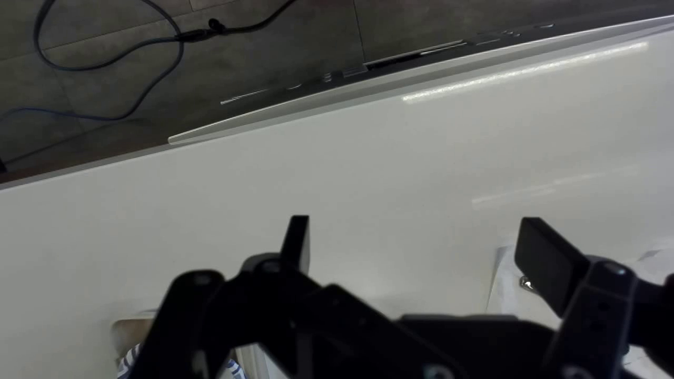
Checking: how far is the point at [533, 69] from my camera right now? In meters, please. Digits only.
0.358

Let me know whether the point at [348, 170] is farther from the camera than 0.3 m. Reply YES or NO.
YES.

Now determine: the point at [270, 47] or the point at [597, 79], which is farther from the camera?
point at [270, 47]

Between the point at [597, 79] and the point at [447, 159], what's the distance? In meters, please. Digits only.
0.155

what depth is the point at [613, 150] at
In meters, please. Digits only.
0.392

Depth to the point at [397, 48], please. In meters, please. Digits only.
1.138

